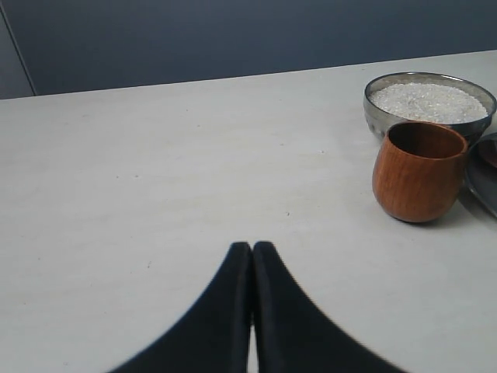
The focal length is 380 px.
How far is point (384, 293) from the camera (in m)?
0.299
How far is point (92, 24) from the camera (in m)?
0.814
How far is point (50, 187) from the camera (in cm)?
42.6
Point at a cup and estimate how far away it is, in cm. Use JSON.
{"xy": [418, 172], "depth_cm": 31.8}
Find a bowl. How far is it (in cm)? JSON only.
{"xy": [380, 120], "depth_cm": 41.5}
